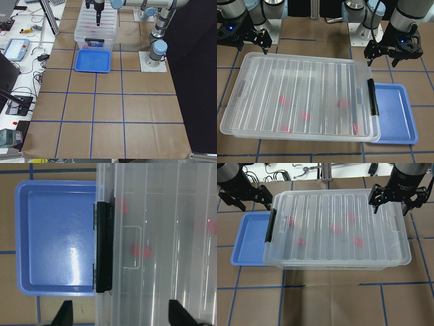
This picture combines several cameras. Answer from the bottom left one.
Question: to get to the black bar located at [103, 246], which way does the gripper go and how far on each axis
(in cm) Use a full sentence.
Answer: The TCP reaches the black bar located at [103, 246] after a tool-frame translation of 2.4 cm to the left, 3.9 cm up and 15.5 cm forward.

